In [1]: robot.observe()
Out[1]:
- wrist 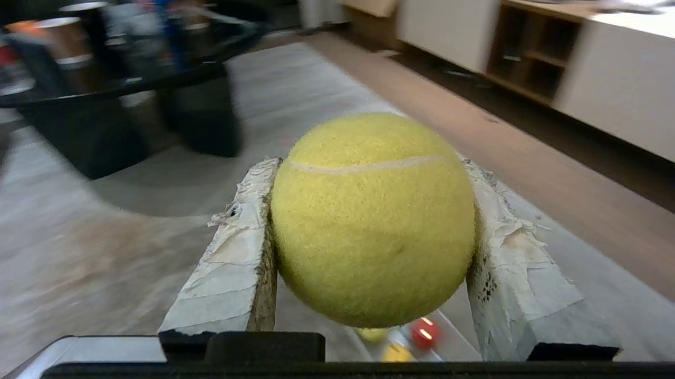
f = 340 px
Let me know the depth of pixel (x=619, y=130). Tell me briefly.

Somewhere near 1.061 m.

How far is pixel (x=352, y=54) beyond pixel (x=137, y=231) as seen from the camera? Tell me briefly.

Around 0.975 m deeper.

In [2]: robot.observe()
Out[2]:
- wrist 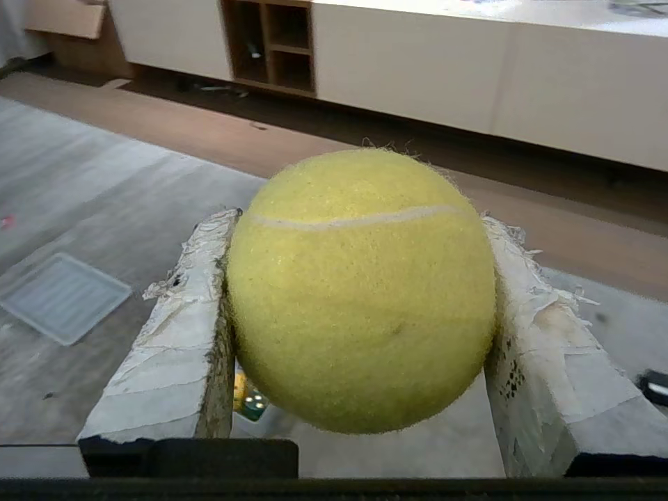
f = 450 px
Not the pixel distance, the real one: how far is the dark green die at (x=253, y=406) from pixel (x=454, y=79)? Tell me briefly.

I'd say 1.028 m.

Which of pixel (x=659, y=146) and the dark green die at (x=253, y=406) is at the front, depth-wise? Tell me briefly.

The dark green die at (x=253, y=406) is closer to the camera.

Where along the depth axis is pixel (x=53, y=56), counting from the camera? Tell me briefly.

I'd say 2.224 m.

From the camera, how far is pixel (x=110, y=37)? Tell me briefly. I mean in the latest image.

Depth: 1.894 m.

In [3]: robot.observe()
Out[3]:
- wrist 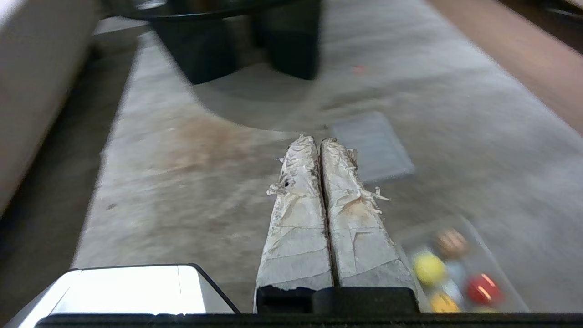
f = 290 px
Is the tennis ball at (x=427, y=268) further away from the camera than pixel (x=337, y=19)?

nope

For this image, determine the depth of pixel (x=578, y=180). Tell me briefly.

Approximately 0.776 m.

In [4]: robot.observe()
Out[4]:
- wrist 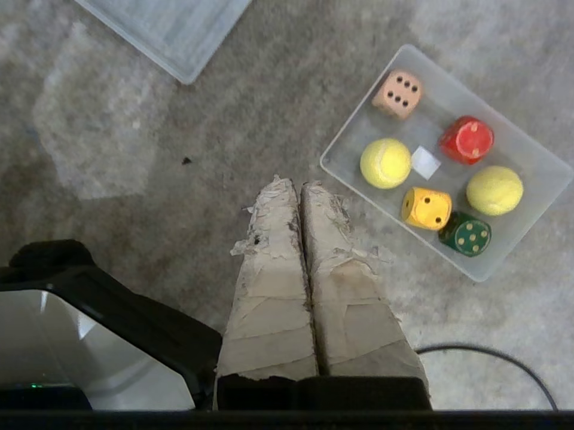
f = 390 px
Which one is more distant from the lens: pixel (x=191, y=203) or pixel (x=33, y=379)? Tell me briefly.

Pixel (x=191, y=203), it's more distant.

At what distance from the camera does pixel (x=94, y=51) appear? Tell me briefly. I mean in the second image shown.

Roughly 1.997 m.

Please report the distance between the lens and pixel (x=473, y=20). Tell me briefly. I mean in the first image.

Depth: 1.400 m.

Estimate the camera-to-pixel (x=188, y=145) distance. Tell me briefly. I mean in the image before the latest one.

Approximately 1.032 m.

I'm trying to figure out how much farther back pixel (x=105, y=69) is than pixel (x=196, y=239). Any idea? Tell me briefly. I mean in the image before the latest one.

by 0.648 m

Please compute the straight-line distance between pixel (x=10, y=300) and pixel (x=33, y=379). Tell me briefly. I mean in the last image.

roughly 0.078 m

